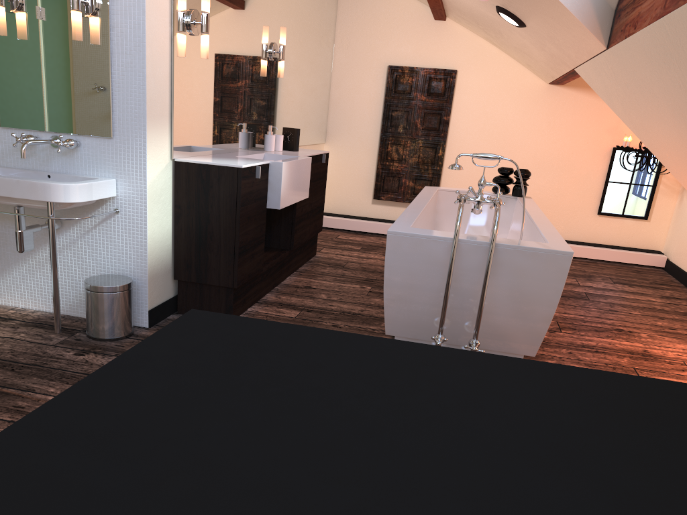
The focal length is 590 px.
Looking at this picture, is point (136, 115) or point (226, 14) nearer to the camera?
point (136, 115)

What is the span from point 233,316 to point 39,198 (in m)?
1.93

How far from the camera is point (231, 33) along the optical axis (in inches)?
137

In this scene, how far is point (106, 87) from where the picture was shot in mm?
2717

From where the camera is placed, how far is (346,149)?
6.04m

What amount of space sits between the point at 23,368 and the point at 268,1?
2805 mm

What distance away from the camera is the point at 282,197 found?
3.43 m

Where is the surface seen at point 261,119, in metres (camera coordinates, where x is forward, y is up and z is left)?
(4.15, 1.13, 0.57)

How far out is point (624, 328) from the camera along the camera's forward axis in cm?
368

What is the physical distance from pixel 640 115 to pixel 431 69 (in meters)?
2.85

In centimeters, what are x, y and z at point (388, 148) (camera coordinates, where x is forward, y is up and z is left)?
(589, 132, -45)

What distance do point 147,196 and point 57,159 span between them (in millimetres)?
490

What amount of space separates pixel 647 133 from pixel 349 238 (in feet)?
9.88

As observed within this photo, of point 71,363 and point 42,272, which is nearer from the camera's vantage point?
point 71,363

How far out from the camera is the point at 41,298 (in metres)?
3.14

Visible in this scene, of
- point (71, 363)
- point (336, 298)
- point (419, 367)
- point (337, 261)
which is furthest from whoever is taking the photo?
point (337, 261)

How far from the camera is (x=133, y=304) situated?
3028 mm

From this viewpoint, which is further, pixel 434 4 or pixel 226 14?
pixel 434 4

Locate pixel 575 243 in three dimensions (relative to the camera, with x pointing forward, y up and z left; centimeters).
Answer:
(570, 37, -222)

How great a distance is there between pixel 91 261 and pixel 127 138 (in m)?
0.66

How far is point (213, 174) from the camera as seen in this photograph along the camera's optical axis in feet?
9.83

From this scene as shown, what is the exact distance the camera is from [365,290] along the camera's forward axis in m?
4.03

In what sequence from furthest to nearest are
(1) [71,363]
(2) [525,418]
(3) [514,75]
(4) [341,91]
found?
(4) [341,91] → (3) [514,75] → (1) [71,363] → (2) [525,418]
